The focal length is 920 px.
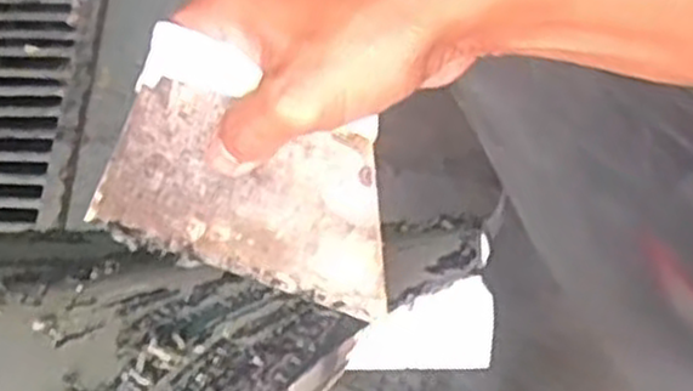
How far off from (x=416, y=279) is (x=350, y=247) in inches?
1.70

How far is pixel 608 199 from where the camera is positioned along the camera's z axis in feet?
3.365

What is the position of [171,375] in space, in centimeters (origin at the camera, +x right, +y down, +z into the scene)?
(-7.4, 7.6, 38.3)

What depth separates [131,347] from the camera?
0.387m

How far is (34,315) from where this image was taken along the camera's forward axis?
1.278 feet

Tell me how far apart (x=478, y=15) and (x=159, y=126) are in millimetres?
145

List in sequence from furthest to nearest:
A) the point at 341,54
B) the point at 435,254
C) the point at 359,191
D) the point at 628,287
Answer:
1. the point at 628,287
2. the point at 435,254
3. the point at 359,191
4. the point at 341,54

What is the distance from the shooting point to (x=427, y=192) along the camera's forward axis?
1.725m

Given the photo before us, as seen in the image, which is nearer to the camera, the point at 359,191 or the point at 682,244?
the point at 359,191

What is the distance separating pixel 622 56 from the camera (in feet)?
1.156

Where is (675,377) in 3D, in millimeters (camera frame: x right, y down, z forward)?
(388, 215, 1119)

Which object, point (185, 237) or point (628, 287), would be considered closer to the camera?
point (185, 237)

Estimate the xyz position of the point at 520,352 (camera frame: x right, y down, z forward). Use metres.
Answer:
(0.276, 0.252, 1.494)

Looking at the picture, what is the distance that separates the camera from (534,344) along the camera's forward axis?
4.901 ft

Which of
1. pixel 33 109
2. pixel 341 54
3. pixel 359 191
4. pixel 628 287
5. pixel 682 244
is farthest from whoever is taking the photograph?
pixel 33 109

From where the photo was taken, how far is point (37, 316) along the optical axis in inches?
15.31

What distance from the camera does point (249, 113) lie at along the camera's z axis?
0.347m

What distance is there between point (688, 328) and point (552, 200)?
21.2 cm

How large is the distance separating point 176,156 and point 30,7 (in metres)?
1.621

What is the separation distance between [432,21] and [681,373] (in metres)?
0.904

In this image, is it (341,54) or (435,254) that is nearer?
(341,54)

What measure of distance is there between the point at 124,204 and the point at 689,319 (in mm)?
789

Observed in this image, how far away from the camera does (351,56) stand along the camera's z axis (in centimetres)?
32.4
